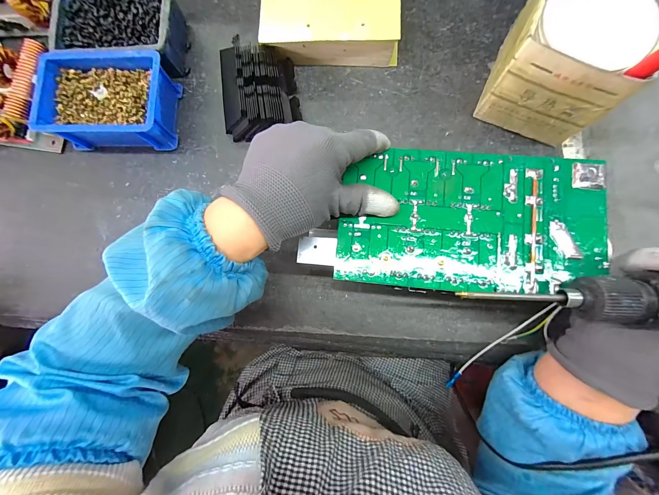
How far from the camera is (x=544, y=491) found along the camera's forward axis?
255mm

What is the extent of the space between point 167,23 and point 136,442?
43.6 cm

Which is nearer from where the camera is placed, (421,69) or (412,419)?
(421,69)

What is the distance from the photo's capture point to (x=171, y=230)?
188 mm

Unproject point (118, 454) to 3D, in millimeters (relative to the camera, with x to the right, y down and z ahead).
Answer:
(-145, 142, 193)

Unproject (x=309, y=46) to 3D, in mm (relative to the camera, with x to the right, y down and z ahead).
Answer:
(-25, -246, 344)

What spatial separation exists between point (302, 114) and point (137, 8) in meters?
0.239

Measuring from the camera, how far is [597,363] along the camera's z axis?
0.730ft

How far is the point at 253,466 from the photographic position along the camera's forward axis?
0.197 metres

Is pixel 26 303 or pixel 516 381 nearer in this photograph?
pixel 516 381

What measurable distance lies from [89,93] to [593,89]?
0.542m

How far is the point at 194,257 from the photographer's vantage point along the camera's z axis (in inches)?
7.27

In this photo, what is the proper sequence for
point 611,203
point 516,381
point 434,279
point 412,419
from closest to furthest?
point 434,279 → point 516,381 → point 611,203 → point 412,419

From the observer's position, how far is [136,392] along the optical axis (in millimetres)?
222

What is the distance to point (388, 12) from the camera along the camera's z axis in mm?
327

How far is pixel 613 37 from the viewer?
24.9cm

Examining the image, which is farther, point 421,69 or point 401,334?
point 421,69

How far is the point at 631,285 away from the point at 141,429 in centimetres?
36.1

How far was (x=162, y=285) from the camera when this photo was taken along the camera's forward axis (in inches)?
6.75

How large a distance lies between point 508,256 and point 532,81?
176 mm

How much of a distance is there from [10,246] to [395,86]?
1.789 feet

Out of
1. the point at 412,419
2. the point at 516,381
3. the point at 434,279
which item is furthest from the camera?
the point at 412,419

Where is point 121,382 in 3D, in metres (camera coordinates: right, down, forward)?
(-0.157, 0.102, 0.213)
